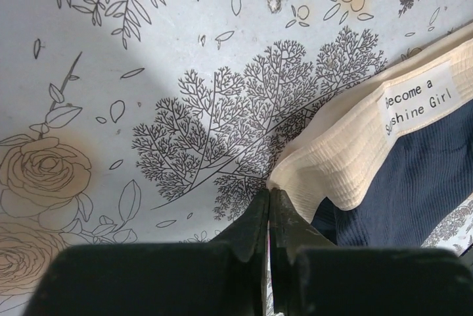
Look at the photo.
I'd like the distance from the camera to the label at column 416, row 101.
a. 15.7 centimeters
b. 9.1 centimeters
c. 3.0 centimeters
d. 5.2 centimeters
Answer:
a. 15.7 centimeters
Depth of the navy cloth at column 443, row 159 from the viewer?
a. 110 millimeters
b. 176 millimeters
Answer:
b. 176 millimeters
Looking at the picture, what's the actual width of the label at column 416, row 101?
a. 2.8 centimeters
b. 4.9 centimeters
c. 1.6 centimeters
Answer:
a. 2.8 centimeters
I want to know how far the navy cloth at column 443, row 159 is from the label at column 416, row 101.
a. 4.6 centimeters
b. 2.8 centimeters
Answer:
a. 4.6 centimeters
